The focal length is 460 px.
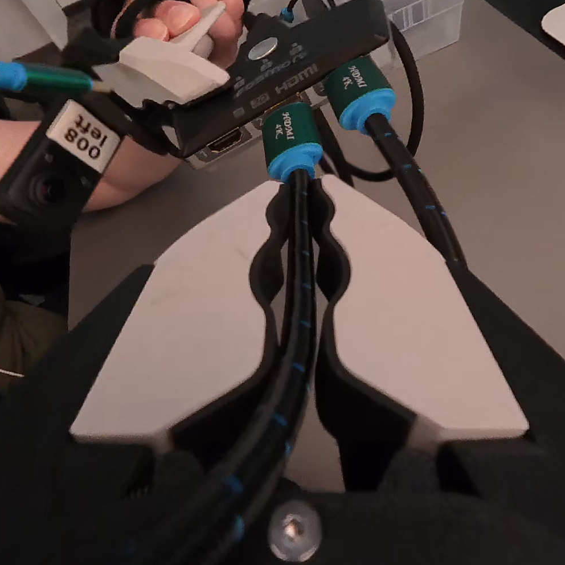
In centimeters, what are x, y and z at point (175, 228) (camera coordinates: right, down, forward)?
(-11.2, -6.5, 49.9)

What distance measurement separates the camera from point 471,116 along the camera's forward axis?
0.440 meters

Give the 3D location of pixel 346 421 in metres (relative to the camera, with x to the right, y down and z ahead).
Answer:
(0.011, 0.021, 0.076)

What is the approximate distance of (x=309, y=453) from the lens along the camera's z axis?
354mm

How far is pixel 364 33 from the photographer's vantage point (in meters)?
0.162

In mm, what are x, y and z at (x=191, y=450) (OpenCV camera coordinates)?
(-12, 23, 71)

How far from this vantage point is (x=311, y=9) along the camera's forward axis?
1.676ft

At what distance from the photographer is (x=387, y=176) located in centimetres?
34.8

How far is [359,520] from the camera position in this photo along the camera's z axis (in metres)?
0.056

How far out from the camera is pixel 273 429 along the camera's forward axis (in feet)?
0.234

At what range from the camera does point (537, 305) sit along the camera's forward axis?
0.344m

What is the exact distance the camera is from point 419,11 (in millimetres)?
439

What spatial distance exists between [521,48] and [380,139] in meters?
0.450
